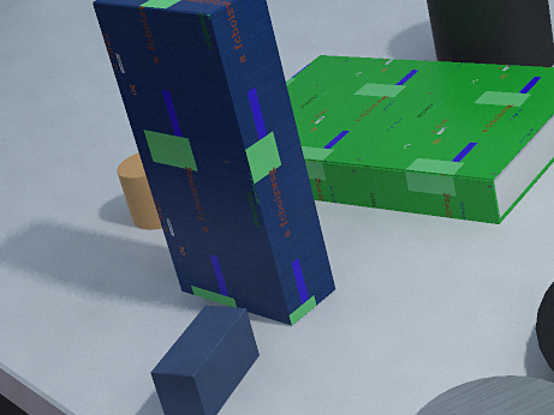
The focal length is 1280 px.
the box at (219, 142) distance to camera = 64.9 cm.
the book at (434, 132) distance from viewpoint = 78.8 cm.
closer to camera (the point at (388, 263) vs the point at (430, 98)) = The point at (388, 263).
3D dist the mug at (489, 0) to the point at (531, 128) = 13.6 cm.
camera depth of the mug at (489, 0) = 86.2 cm.
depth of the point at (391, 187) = 76.6 cm.
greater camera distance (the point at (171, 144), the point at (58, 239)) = The point at (58, 239).
